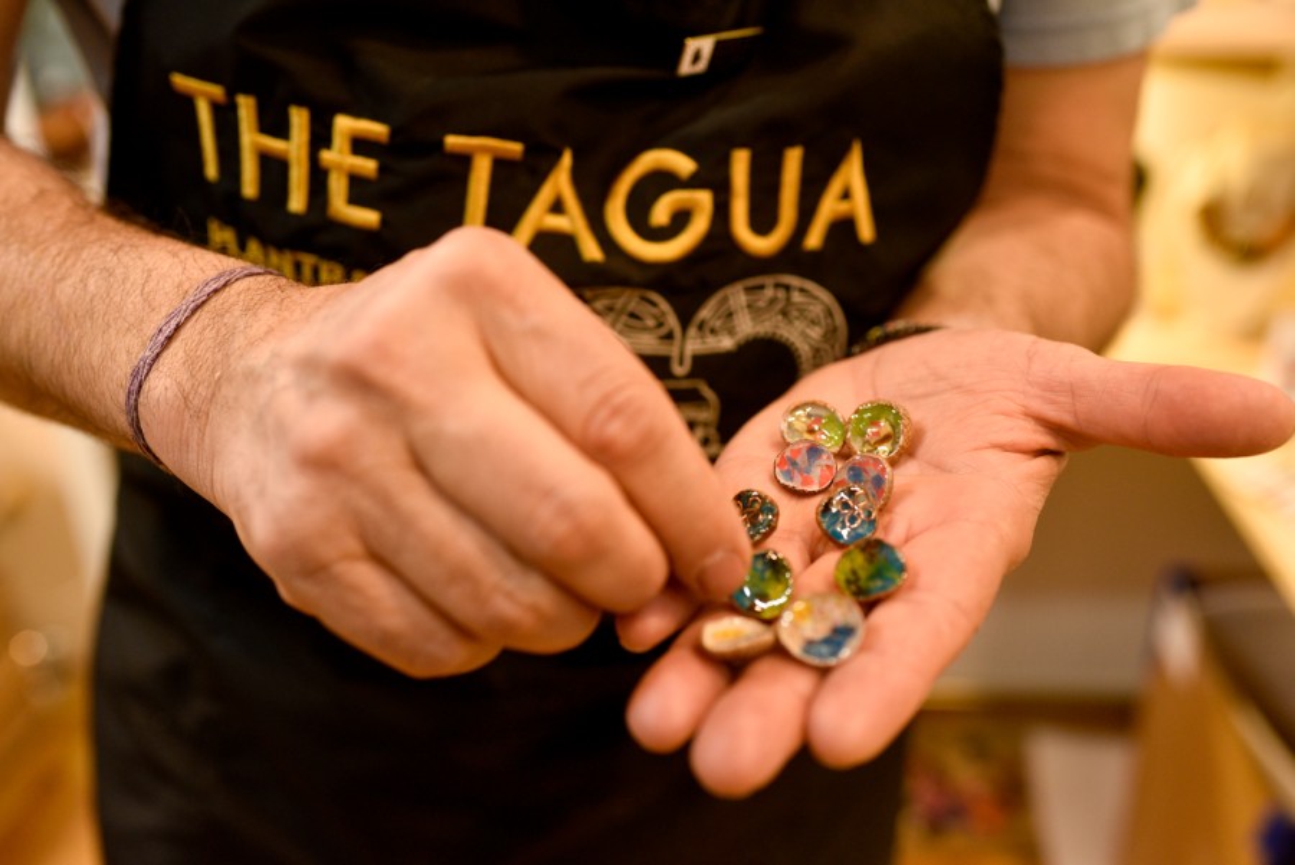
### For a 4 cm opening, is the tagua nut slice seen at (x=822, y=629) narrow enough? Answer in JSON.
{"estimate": true}

